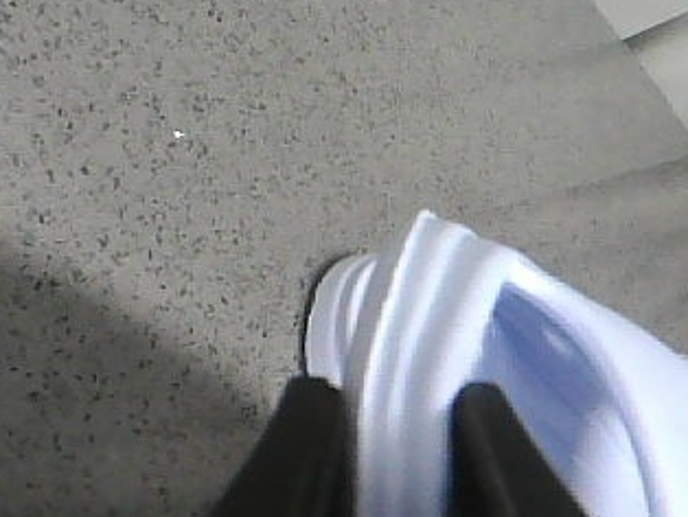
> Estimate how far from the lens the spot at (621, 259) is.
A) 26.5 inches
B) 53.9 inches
A
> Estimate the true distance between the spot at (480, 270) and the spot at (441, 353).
0.5 inches
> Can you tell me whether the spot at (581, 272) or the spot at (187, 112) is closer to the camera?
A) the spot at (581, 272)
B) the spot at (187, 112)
B
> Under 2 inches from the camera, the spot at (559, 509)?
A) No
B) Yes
A
